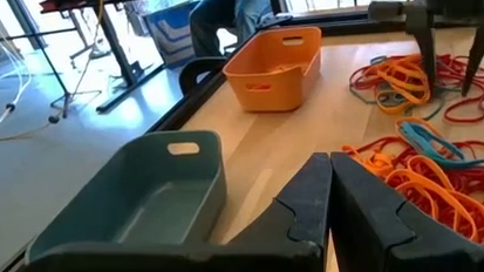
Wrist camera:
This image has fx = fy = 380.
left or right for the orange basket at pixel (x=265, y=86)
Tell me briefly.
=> Left, I think.
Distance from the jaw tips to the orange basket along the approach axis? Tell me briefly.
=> 34.8 centimeters.
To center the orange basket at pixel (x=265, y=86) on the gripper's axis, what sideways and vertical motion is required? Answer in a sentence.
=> Go 4.9 centimeters to the left and 8.5 centimeters down.
